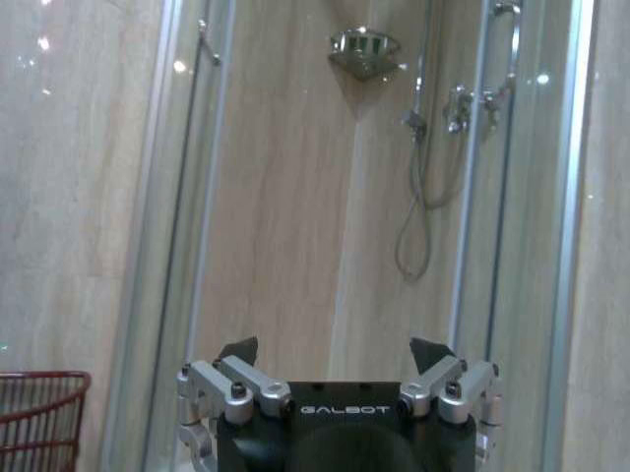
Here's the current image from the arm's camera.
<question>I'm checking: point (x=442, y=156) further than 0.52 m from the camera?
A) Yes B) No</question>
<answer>A)</answer>
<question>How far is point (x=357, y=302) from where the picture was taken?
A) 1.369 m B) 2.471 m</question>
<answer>A)</answer>
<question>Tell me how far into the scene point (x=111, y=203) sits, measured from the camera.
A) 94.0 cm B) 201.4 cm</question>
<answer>A)</answer>
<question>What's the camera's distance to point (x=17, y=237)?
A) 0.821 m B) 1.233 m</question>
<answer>A)</answer>
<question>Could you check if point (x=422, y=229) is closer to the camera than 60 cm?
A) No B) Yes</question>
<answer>A)</answer>
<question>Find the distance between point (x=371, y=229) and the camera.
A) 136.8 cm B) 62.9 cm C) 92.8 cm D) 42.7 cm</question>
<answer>A)</answer>
